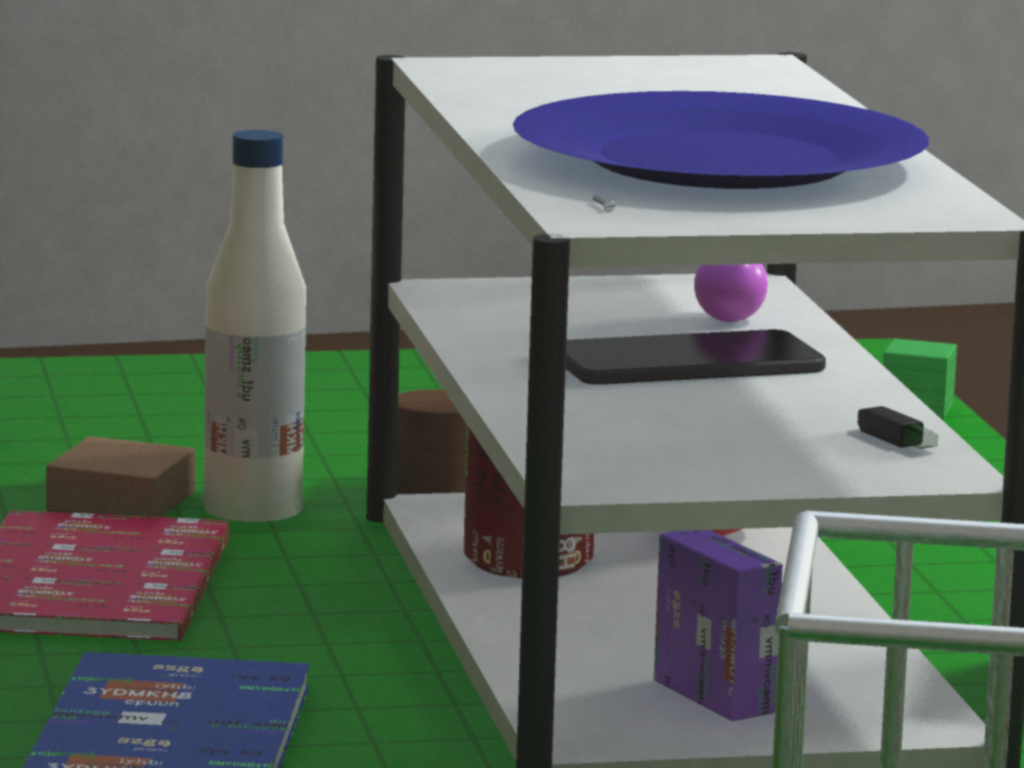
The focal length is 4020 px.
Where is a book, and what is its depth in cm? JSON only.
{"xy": [105, 573], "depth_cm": 228.0}
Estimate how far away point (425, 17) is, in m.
5.671
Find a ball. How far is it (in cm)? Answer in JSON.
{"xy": [731, 290], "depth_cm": 229.7}
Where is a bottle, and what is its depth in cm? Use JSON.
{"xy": [255, 348], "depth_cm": 239.2}
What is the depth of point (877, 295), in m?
5.984
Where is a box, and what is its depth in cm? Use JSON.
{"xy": [120, 478], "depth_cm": 241.0}
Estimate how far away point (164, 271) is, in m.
5.658
